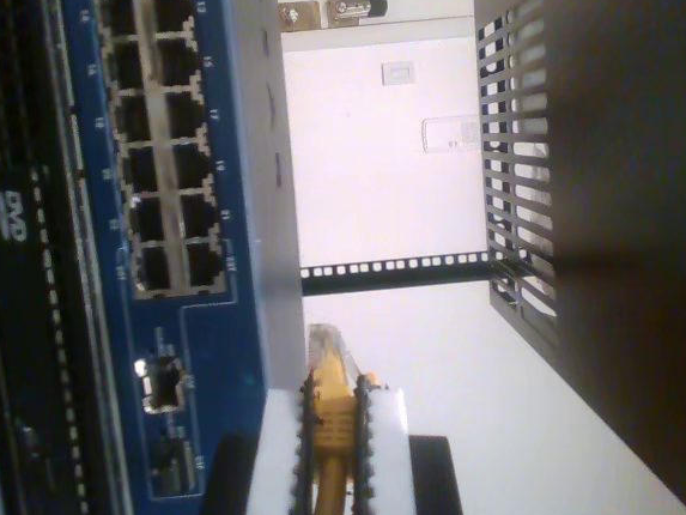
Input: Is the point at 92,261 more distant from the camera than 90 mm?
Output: yes
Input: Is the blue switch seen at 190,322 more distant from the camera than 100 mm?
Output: yes
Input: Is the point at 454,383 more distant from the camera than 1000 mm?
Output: yes
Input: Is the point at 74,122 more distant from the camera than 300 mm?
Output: no
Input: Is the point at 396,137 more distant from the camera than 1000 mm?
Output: yes
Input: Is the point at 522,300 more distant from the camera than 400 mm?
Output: yes
